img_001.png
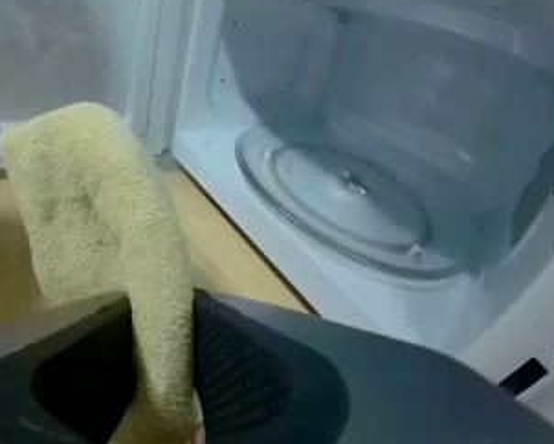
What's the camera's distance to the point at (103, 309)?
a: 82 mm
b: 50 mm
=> a
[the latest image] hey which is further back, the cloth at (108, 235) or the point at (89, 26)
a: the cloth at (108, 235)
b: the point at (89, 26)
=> b
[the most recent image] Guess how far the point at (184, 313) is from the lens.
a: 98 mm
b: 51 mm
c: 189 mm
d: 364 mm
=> a
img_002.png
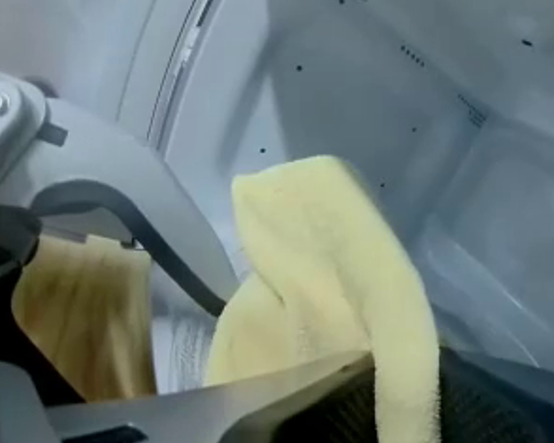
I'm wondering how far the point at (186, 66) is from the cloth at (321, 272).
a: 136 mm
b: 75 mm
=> a
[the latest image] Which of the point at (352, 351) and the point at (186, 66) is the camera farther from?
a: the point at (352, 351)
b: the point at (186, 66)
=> b
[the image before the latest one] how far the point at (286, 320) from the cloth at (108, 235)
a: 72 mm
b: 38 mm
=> a
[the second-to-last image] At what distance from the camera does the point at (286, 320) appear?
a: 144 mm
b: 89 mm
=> b
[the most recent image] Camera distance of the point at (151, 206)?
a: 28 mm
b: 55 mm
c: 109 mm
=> c
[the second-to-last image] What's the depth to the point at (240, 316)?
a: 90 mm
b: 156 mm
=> a
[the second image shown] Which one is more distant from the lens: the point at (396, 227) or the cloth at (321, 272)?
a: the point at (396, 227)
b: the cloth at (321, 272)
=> a
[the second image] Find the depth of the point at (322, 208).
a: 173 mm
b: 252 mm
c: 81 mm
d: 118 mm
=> d
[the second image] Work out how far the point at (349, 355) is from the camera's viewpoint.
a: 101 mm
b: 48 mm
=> a
